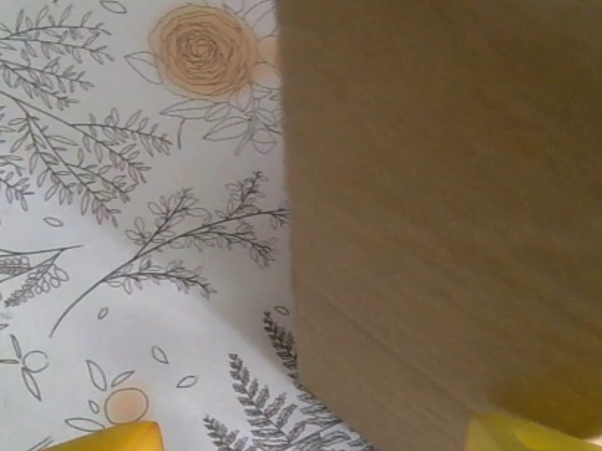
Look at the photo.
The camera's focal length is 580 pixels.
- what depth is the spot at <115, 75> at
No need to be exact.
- About 8 in from the camera.
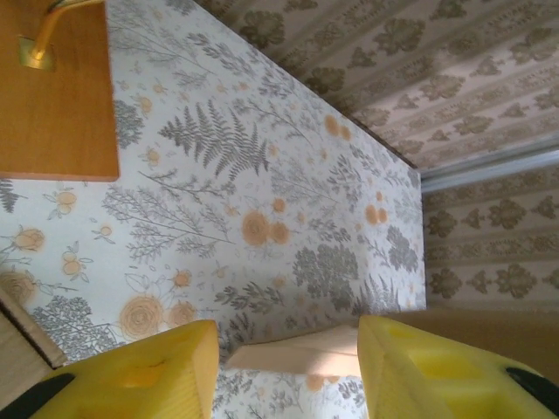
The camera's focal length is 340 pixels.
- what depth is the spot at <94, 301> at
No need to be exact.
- About 12 in from the camera.
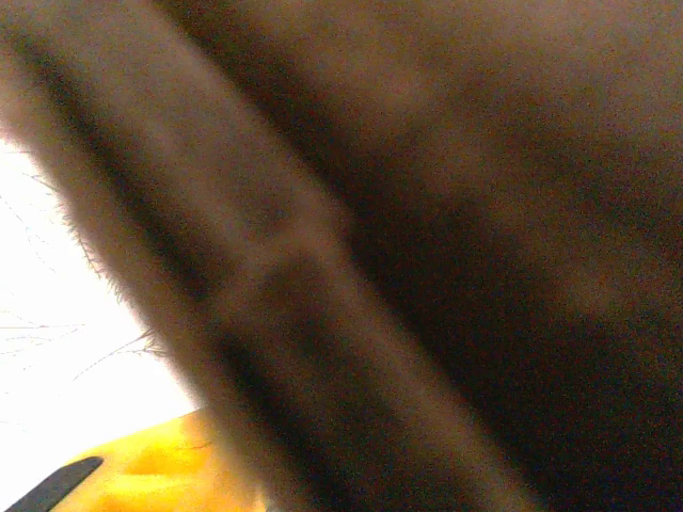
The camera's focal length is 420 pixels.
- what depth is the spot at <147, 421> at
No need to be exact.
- About 6 in from the camera.
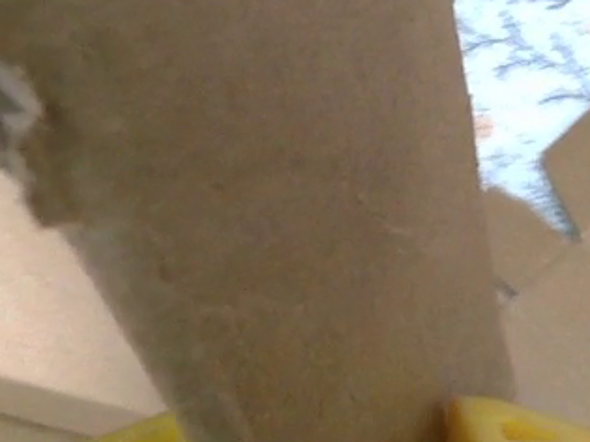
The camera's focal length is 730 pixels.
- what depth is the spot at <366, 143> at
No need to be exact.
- About 3 in from the camera.
